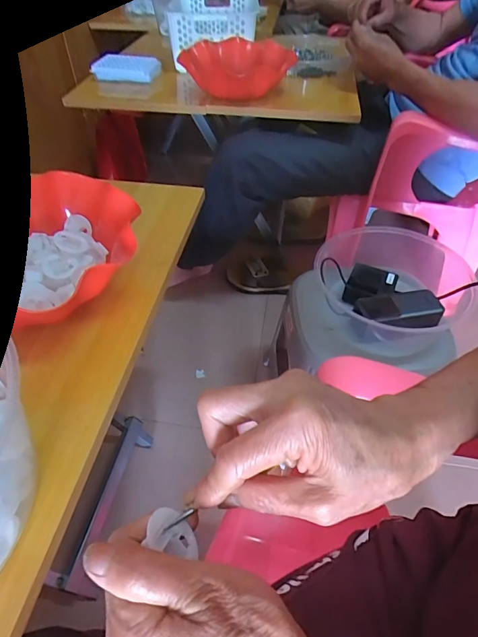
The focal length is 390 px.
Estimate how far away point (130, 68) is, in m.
0.831
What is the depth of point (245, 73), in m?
0.747
